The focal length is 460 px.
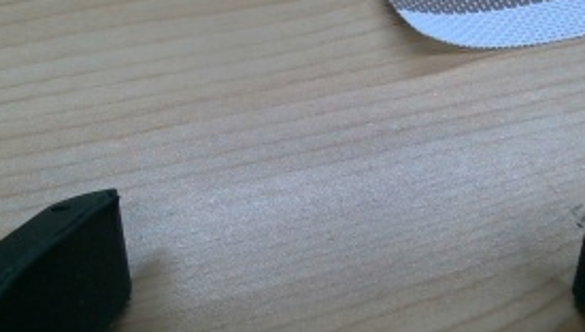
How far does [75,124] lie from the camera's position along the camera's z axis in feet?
0.382

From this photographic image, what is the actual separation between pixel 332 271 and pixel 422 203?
0.086ft

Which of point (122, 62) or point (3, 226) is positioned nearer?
point (3, 226)

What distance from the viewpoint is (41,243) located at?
64mm

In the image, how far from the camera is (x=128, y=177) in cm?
10.9

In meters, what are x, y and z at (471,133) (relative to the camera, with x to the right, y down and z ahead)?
(0.044, -0.008, 0.113)

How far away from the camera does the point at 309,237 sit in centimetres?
10.1

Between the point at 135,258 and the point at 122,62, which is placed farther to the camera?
the point at 122,62

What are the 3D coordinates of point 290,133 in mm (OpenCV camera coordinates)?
(0, -8, 114)

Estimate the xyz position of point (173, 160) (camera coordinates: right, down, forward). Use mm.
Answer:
(-28, -1, 111)

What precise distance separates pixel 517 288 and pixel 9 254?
0.093 m

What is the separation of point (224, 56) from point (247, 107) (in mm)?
18

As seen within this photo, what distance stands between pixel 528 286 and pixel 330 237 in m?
0.043

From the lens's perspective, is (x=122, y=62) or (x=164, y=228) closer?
(x=164, y=228)

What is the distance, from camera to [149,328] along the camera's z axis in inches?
3.65

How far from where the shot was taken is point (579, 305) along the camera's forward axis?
0.304 ft

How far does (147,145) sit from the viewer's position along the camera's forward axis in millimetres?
113

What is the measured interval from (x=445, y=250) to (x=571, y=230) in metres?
0.029

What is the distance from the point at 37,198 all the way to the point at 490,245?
103mm

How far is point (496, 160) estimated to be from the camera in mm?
109

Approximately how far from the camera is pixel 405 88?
119 millimetres
